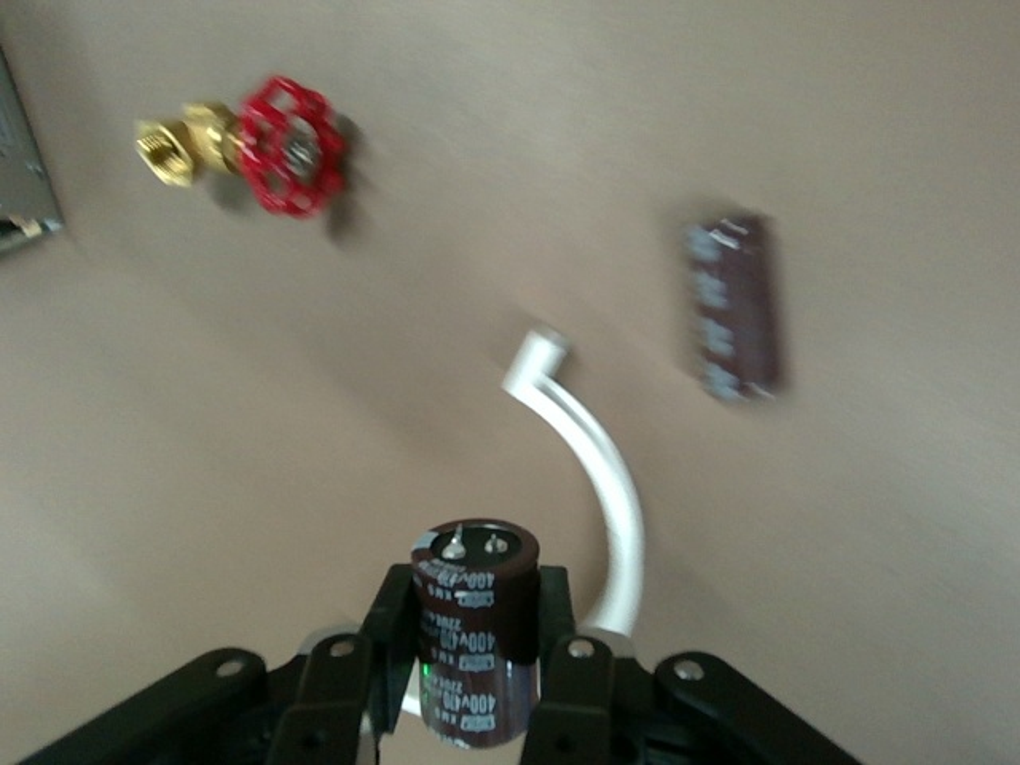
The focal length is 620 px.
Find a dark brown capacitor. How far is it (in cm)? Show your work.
Location: (730, 247)
Edge pixels: (727, 218), (744, 399)
Size in pixels = sqrt((744 - 727)**2 + (399 - 218)**2) = 182 px
Actual size ~ 6.3 cm
Distance from the camera = focal length * actual size / size in pixels = 620 * 6.3 / 182 = 21.5 cm
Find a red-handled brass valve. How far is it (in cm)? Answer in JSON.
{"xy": [284, 144], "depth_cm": 22.6}
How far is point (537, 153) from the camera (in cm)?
24.4
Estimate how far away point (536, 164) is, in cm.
24.5
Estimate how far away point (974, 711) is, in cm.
24.0
